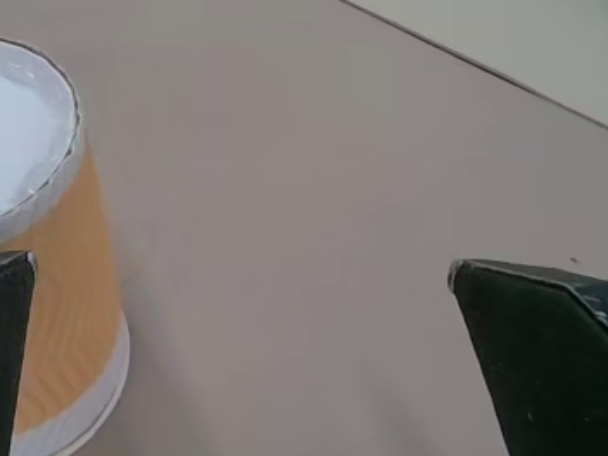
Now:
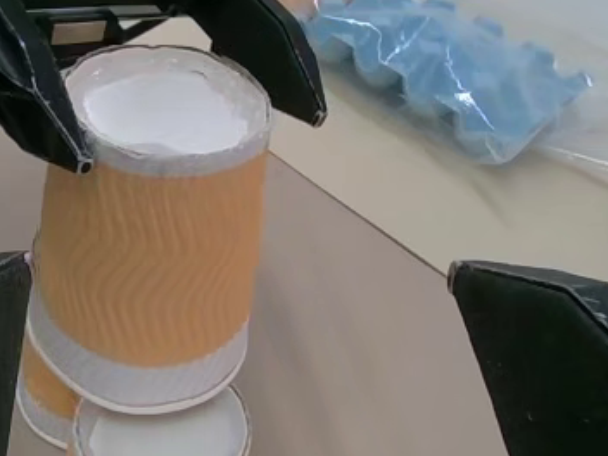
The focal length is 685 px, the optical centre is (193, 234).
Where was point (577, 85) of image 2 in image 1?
out of view
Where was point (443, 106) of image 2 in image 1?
out of view
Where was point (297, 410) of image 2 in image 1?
[154, 154]
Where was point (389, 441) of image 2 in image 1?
[272, 172]
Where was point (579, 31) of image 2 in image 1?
out of view
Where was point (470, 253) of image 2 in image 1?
out of view
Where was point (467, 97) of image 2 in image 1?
out of view
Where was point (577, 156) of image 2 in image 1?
out of view
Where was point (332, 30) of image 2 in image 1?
out of view
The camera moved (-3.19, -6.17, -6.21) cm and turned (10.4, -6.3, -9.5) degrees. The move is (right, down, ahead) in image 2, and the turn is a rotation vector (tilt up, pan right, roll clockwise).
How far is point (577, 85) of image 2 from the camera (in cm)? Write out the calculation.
Match in image 1: out of view, so can't triangulate
Depth by eye ≈ 52.3 cm
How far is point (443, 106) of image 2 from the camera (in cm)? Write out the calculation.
Match in image 1: out of view, so can't triangulate
Depth by eye ≈ 44.5 cm
